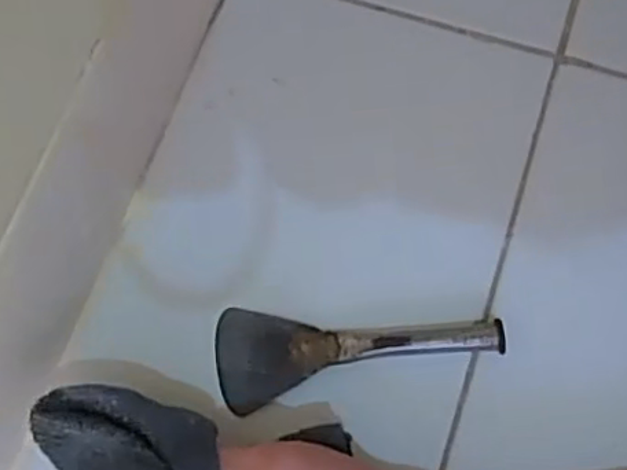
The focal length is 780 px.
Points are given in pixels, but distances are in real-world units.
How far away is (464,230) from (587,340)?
90 millimetres

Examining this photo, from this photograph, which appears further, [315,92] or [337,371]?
[315,92]

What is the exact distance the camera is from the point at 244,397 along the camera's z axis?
39.0 centimetres

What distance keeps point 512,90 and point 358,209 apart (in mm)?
109

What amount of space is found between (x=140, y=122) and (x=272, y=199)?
8.2 cm

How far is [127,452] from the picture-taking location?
0.324 m

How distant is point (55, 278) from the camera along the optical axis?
397 millimetres

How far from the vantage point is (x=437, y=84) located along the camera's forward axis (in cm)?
43.1

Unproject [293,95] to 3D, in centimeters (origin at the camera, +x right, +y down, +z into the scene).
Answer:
(-1.1, -7.7, 43.3)

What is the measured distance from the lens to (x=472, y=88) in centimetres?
43.0

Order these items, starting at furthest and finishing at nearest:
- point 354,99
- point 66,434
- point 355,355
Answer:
point 354,99 > point 355,355 > point 66,434

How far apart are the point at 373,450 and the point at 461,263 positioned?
10.5 centimetres

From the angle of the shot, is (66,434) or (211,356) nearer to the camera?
(66,434)

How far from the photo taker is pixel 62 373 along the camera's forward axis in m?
0.399

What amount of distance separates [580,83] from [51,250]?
292 mm

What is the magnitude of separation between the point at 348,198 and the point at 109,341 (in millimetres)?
143

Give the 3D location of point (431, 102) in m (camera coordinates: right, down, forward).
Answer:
(0.065, -0.073, 0.430)

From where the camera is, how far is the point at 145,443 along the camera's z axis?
1.086ft

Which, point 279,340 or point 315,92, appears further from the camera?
point 315,92

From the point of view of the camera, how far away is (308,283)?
1.337 feet

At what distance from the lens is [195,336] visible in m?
0.403

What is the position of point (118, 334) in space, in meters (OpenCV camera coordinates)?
(-0.099, 0.051, 0.404)

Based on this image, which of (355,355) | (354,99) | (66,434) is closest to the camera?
(66,434)
